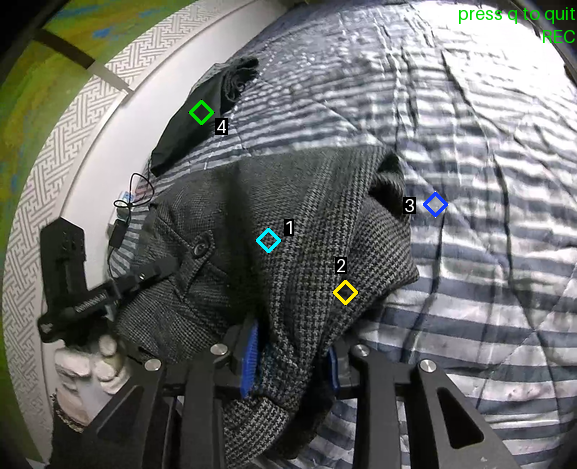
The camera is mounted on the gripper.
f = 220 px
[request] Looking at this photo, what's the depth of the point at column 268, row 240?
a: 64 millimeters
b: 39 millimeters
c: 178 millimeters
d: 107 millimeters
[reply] d
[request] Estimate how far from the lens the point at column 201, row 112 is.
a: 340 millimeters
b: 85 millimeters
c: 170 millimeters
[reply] a
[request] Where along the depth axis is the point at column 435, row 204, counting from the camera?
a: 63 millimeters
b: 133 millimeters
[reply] b
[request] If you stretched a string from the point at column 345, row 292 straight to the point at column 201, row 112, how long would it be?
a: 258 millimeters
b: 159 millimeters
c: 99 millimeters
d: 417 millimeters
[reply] d
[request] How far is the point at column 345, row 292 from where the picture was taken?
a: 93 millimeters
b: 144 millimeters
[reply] a
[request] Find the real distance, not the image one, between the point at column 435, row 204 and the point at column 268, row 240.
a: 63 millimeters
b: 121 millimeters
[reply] b
